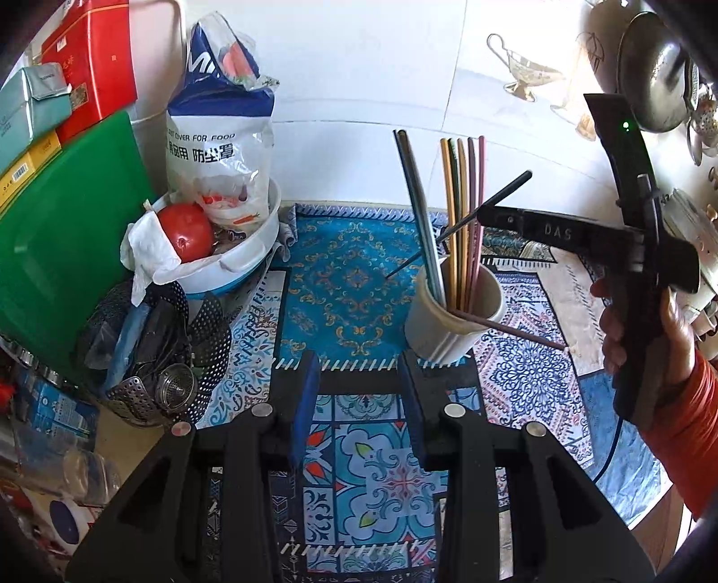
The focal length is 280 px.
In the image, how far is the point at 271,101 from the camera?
0.620 feet

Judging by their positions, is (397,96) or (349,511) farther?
(397,96)

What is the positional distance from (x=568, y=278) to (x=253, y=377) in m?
0.542

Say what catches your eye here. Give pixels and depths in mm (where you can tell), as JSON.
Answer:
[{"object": "thin dark chopstick", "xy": [458, 227], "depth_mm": 253}, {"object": "red tomato", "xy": [186, 229], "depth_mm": 235}, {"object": "green board", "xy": [67, 233]}, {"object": "holder cup", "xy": [453, 314], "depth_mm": 240}, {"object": "blue floral patchwork cloth", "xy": [355, 287], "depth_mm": 362}]

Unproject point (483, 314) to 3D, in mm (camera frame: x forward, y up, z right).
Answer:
(268, -27, 130)

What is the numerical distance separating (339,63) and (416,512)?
493 mm

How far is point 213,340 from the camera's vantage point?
255 millimetres

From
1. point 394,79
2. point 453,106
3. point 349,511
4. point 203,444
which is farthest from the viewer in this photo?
point 453,106

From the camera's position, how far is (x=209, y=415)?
24.3 centimetres

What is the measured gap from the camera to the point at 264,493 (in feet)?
0.162

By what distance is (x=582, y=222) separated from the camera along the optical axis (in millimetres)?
111

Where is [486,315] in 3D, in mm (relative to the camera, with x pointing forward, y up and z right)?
(263, -28, 131)

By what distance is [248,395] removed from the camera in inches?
10.35

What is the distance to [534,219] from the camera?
0.455 ft

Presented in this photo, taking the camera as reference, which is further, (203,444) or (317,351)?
(317,351)

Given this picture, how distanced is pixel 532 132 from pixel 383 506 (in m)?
0.503

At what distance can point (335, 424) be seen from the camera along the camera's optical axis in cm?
25.5

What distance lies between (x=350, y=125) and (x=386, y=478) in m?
0.409
